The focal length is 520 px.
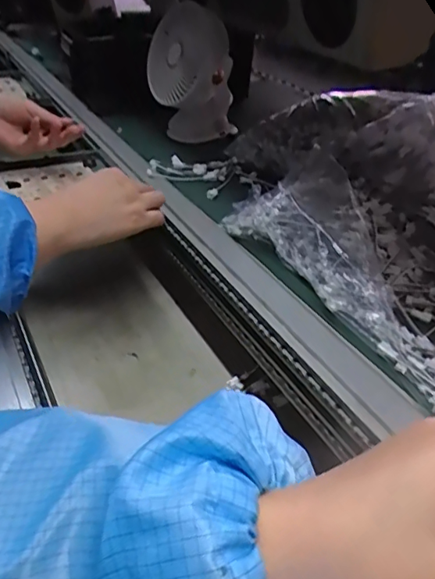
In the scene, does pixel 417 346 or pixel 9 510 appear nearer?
pixel 9 510

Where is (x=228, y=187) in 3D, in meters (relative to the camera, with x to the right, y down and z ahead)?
(0.015, -0.141, 0.725)

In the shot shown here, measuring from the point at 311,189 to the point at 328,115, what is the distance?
0.576 feet

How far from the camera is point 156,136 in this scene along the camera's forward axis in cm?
90.3

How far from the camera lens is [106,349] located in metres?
0.597

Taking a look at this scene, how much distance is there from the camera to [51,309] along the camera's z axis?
65.4 cm

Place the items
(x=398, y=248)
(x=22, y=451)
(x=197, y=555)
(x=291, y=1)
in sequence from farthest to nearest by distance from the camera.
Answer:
(x=291, y=1), (x=398, y=248), (x=22, y=451), (x=197, y=555)

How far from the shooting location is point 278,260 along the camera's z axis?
0.564 m

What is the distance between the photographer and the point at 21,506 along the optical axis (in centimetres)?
21.8

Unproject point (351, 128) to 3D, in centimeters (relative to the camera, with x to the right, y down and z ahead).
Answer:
(17.0, -20.3, 66.7)

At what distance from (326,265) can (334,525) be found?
360mm

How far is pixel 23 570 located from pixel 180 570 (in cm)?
7.2

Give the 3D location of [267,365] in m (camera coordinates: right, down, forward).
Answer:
(0.047, 0.071, 0.483)

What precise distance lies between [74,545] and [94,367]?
1.228ft

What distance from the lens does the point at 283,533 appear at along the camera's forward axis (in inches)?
7.21

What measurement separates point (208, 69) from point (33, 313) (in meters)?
0.418

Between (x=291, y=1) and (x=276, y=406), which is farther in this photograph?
(x=291, y=1)

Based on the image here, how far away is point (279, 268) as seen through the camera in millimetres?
561

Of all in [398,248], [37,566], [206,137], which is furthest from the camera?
[206,137]

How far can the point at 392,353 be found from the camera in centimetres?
43.8

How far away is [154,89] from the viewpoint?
32.83 inches

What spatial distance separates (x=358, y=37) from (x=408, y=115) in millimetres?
148

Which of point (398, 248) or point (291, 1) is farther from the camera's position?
point (291, 1)
